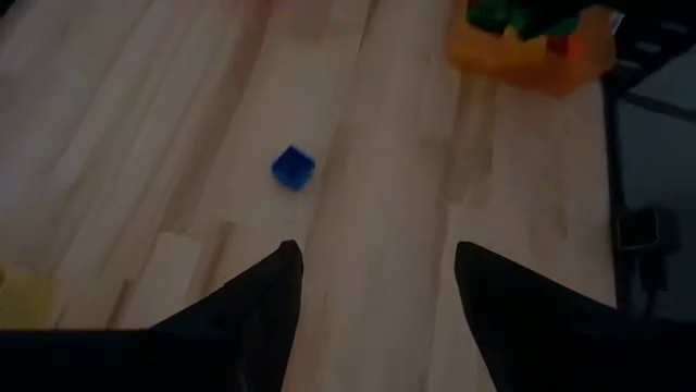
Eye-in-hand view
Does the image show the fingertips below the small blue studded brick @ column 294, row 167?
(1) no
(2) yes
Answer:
2
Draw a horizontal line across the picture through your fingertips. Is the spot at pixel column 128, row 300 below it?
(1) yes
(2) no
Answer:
1
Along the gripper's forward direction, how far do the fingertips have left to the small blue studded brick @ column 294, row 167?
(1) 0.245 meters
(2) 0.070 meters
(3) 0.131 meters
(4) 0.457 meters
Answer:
1
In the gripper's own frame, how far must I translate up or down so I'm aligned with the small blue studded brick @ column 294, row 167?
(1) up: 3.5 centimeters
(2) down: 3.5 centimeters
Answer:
2
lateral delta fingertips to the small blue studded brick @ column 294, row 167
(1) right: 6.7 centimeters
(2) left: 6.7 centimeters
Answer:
2
